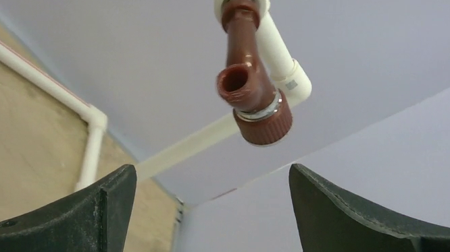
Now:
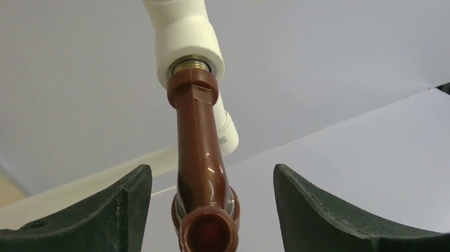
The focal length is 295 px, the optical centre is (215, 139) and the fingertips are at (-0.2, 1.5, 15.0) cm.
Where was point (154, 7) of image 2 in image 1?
out of view
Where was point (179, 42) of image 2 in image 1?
out of view
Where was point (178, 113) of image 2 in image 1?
[226, 31]
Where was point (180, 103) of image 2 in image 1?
[230, 26]
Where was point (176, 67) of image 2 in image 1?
[227, 3]
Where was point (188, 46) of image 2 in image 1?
out of view
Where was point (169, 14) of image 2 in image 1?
out of view
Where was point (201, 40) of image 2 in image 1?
out of view
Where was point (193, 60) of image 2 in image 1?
out of view
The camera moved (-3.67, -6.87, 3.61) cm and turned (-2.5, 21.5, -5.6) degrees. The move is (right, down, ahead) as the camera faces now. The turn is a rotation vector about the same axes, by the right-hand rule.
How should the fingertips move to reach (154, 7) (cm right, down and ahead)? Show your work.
Same point in image 1: out of view, so can't triangulate
Depth by eye ≈ 15.5 cm
Right of the camera = (x - centre x) × depth / focal length = (154 - 215) × 15.5 / 295 = -3.2 cm
Down from the camera = (y - centre y) × depth / focal length = (7 - 139) × 15.5 / 295 = -6.9 cm
Offset = (right, down, depth) - fingertips = (-3.2, -6.9, 15.5) - (-0.2, 1.5, 15.0) = (-3.0, -8.4, 0.5) cm
If I closed now, would that point be between the fingertips? no
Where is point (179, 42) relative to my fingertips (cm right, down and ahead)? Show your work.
Same point in image 1: out of view, so can't triangulate
Depth by eye ≈ 14.9 cm
Right of the camera = (x - centre x) × depth / focal length = (179 - 215) × 14.9 / 295 = -1.8 cm
Down from the camera = (y - centre y) × depth / focal length = (42 - 139) × 14.9 / 295 = -4.9 cm
Offset = (right, down, depth) - fingertips = (-1.8, -4.9, 14.9) - (-0.2, 1.5, 15.0) = (-1.6, -6.4, -0.1) cm
If I closed now, would that point be between the fingertips? no
